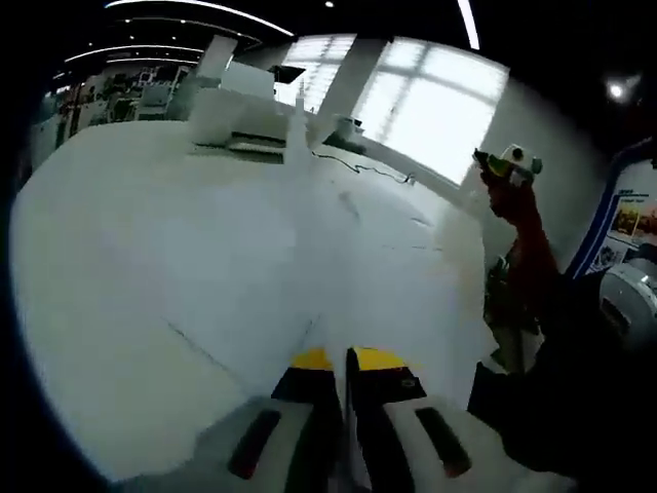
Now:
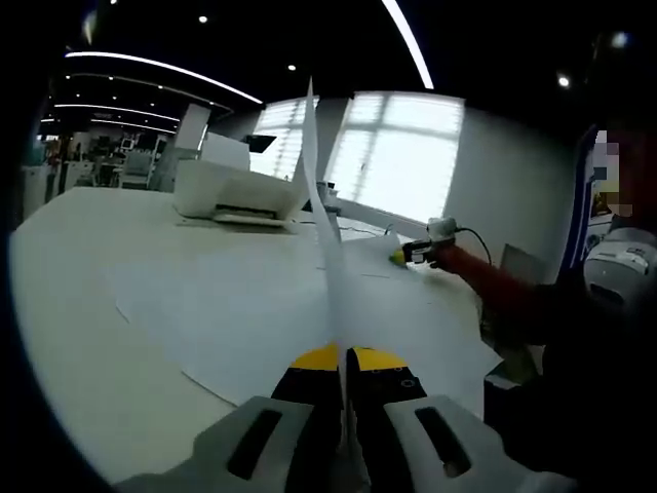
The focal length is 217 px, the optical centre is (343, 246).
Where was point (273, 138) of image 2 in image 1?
[302, 70]
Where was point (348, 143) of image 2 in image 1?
[381, 85]
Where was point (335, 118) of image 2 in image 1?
[370, 58]
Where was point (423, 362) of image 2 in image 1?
[423, 333]
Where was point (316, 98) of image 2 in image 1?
[353, 36]
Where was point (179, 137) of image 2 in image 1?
[201, 66]
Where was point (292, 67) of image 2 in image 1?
[329, 4]
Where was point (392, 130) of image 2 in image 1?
[429, 81]
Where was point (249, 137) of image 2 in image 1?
[277, 67]
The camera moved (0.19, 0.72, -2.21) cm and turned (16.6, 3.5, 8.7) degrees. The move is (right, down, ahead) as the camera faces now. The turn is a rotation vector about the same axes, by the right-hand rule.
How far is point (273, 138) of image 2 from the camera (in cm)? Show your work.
In image 1: (302, 70)
Lens distortion: too large to triangulate
Depth ≈ 258.8 cm
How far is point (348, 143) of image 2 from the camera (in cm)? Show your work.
In image 1: (381, 85)
Lens distortion: too large to triangulate
Depth ≈ 289.8 cm
